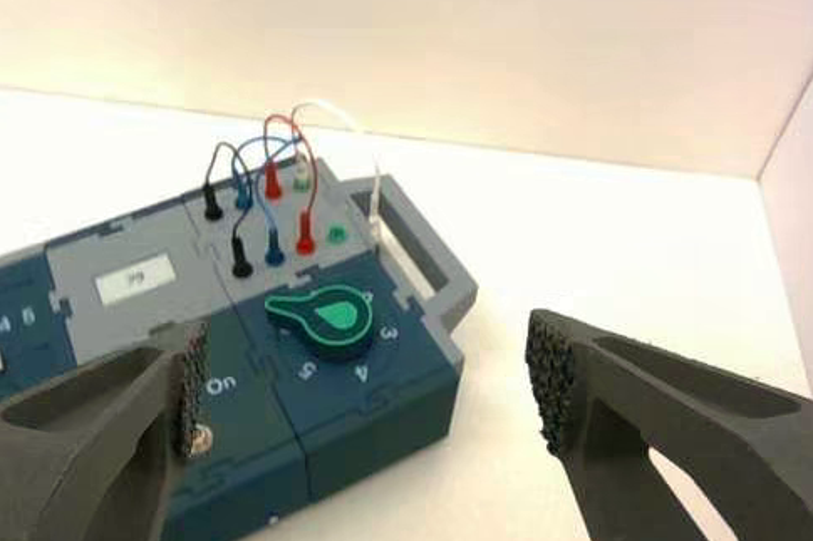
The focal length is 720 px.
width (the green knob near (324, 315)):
4.9 cm.
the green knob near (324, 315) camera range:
41.8 cm.
